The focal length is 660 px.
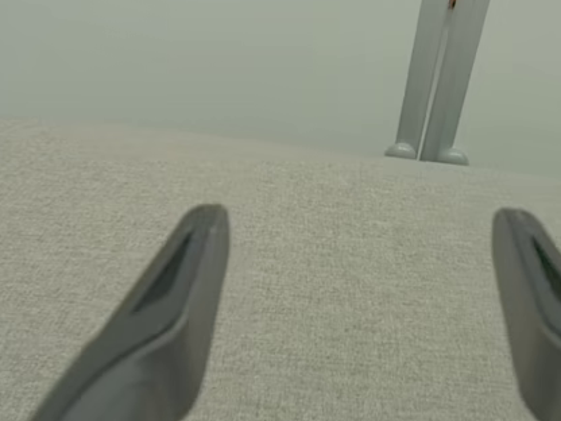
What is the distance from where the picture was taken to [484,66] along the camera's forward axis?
770mm

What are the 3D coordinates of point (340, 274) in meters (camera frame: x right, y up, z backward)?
(0.032, -0.033, -0.338)

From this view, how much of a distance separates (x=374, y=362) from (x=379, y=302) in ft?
0.137

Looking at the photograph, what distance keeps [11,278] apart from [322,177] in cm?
20.3

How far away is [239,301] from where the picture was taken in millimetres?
315

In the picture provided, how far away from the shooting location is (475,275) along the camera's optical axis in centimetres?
34.7

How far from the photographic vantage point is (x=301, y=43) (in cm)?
76.8

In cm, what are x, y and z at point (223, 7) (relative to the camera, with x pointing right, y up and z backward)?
(-6.3, 23.4, -75.2)

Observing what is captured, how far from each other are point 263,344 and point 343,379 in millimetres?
39

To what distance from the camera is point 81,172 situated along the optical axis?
1.381 feet

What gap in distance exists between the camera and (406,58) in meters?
0.770

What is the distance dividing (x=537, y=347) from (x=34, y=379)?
0.234 meters

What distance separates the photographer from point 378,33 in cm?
75.7

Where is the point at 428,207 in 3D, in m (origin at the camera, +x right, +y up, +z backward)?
(0.096, 0.003, -0.412)

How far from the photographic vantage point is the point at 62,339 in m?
0.289

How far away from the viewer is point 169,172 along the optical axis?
0.428m

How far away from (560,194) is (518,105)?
372mm

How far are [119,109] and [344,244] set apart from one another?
1.744 ft
